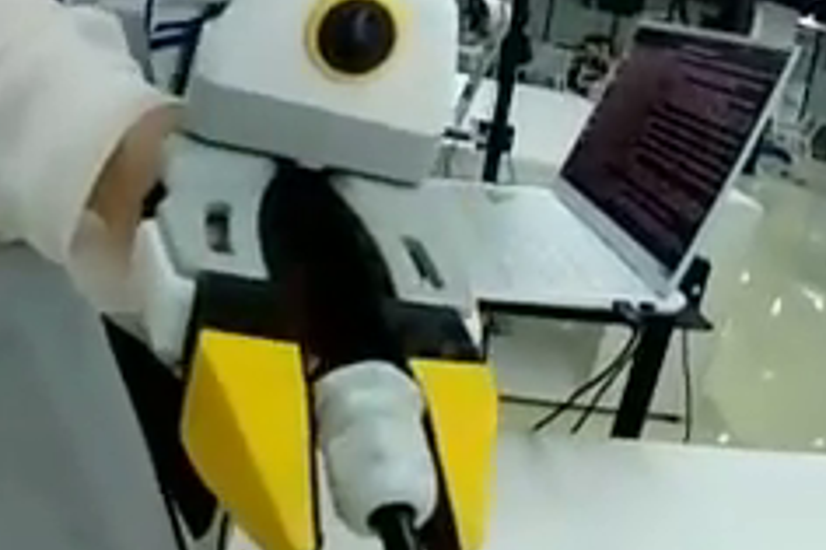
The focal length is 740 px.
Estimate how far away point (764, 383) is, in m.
2.583
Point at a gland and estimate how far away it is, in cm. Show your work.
Location: (376, 446)
Edges: (319, 458), (429, 437)
Span in the image = √((429 − 319)² + (458 − 437)²) = 112 px
Physical span ≈ 2.1 cm
Depth = focal length × physical span / span in the image = 740 × 2.1 / 112 = 13.9 cm
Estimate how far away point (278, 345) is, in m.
0.145
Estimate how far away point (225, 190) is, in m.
0.190
